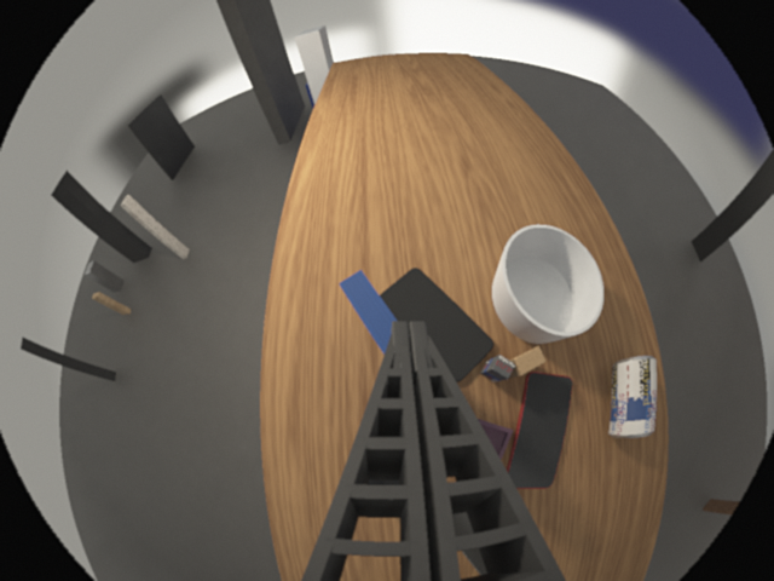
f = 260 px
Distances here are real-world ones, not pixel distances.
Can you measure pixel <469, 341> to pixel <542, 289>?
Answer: 14.3 centimeters
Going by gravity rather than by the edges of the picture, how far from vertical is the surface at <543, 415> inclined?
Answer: 90 degrees
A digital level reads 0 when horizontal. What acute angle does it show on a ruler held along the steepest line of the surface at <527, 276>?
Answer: 0 degrees
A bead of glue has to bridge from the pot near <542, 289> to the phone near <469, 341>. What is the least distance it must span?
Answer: 2.9 centimeters
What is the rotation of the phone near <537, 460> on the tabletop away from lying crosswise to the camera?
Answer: 75 degrees
